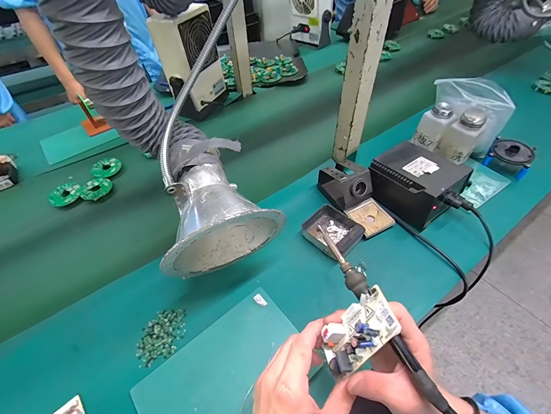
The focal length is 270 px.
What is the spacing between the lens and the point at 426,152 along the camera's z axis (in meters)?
0.509

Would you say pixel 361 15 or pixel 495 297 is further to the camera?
pixel 495 297

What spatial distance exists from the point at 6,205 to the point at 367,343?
76.3 centimetres

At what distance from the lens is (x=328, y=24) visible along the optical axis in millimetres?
1048

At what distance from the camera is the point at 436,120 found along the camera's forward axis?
545 millimetres

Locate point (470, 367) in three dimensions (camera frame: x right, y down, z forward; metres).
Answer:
(0.687, 0.564, 0.947)

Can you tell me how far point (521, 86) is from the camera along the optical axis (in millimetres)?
809

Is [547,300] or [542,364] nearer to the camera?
[542,364]

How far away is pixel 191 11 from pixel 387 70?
2.409 ft

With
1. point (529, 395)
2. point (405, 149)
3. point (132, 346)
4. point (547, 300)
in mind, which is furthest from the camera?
point (547, 300)

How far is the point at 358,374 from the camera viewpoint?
0.776ft

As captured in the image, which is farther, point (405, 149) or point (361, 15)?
point (405, 149)

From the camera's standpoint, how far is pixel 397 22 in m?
1.091

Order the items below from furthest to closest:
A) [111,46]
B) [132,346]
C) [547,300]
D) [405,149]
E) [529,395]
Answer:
[547,300] → [529,395] → [405,149] → [132,346] → [111,46]

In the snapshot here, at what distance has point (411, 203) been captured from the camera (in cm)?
48.7

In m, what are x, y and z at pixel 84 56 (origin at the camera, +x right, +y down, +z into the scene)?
(-0.220, -0.173, 0.309)

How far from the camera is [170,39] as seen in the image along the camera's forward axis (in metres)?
0.637

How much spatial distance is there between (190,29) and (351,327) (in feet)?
2.369

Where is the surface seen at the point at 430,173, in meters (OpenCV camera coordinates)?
(0.273, -0.060, 0.475)

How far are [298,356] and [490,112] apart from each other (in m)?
0.550

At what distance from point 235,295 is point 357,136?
0.388 m

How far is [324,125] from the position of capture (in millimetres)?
670

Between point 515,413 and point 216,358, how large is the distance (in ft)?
1.171
